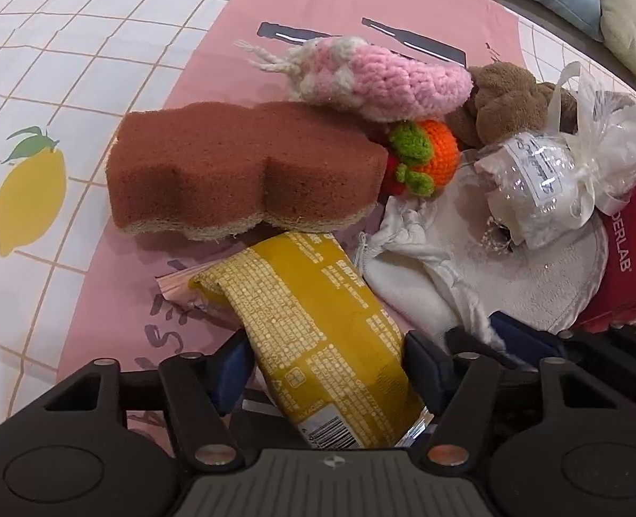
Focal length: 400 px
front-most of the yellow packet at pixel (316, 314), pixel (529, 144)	The yellow packet at pixel (316, 314)
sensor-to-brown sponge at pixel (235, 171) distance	14.7 cm
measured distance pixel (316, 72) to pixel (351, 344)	12.7 cm
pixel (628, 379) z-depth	11.6 cm
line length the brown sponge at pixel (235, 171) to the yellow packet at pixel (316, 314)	6.2 cm
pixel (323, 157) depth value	16.1 cm
